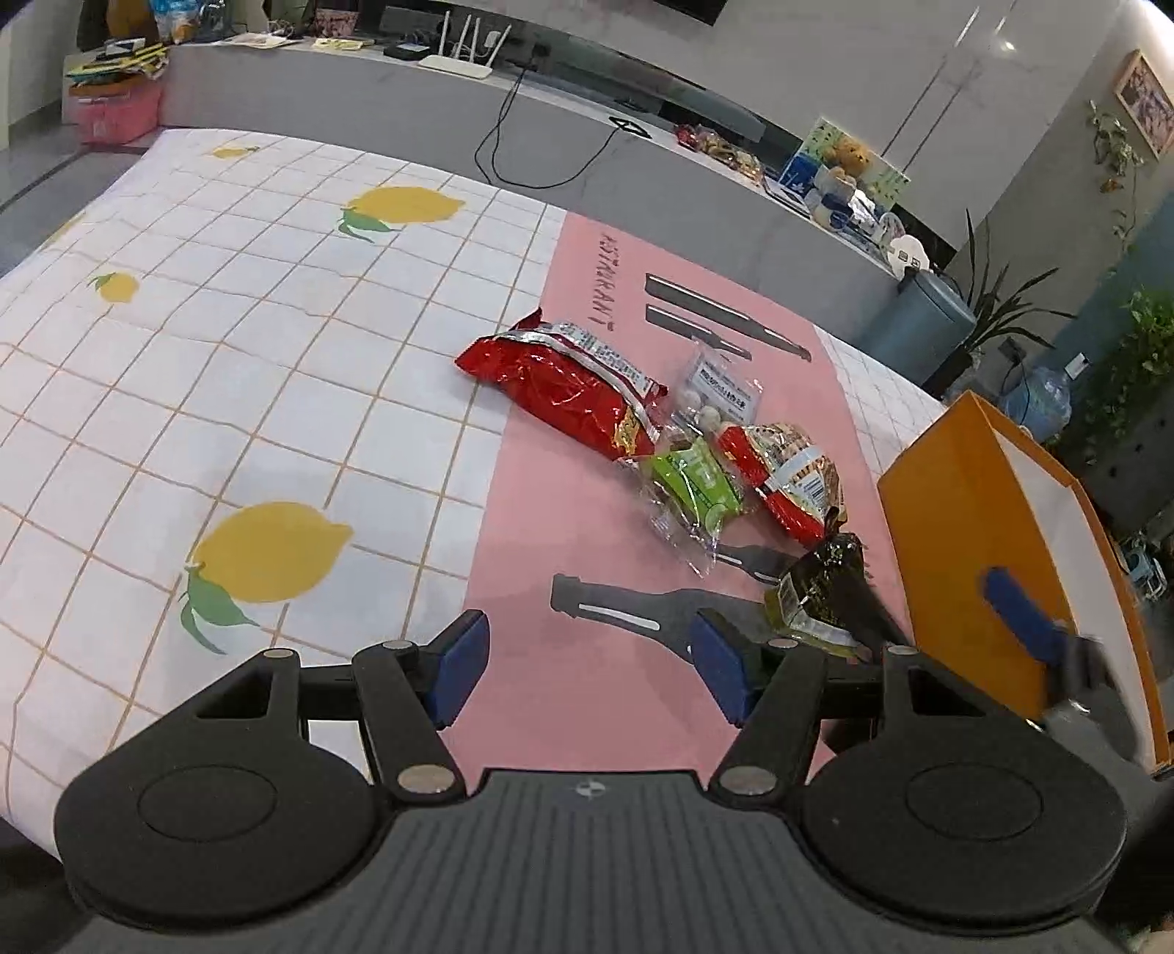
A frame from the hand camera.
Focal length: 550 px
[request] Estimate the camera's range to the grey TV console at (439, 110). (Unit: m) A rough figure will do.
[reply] Approximately 1.13 metres
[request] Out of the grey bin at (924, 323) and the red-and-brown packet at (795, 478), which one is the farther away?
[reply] The grey bin
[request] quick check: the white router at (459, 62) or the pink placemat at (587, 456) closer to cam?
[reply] The pink placemat
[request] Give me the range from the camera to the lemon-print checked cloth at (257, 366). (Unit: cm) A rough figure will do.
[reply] Approximately 24 centimetres
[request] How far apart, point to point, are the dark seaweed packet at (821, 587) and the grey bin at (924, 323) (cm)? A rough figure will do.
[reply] Approximately 144 centimetres
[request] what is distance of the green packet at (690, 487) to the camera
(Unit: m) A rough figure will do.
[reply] Approximately 0.25 metres
